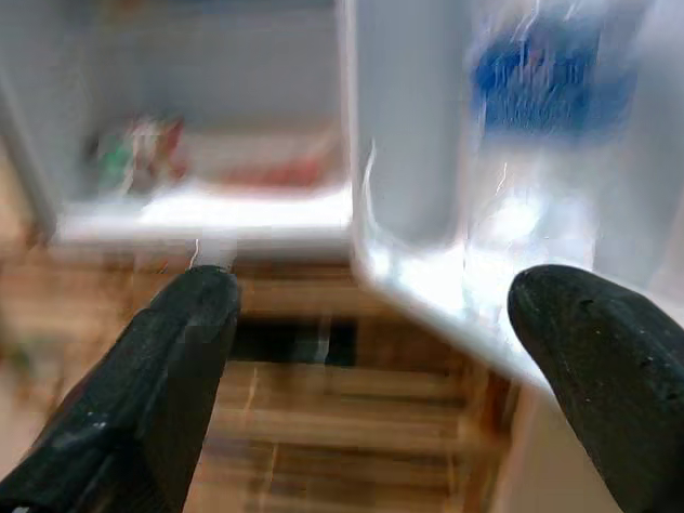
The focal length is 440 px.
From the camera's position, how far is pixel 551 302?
0.282 ft

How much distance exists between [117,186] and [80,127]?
8.8cm

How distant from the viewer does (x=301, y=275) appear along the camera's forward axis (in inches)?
17.07

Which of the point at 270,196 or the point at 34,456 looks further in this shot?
the point at 270,196

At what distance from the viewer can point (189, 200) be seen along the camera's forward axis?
0.501m

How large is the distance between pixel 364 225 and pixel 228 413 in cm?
38.1

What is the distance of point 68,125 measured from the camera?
489mm

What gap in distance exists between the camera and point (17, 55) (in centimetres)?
43.0

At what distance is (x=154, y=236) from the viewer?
0.445 m

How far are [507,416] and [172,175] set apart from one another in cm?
45.9

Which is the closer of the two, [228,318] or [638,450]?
[638,450]

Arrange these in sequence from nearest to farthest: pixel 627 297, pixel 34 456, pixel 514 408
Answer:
1. pixel 34 456
2. pixel 627 297
3. pixel 514 408

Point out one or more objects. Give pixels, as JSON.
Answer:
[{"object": "bottle", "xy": [547, 94]}]

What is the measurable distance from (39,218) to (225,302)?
477mm

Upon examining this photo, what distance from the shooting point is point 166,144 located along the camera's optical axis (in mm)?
513

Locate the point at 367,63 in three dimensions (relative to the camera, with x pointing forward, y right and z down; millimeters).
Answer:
(244, 14, -108)

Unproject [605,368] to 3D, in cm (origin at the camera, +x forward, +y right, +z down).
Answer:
(7.2, 4.3, 1.8)

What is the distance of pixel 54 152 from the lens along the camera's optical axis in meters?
0.473
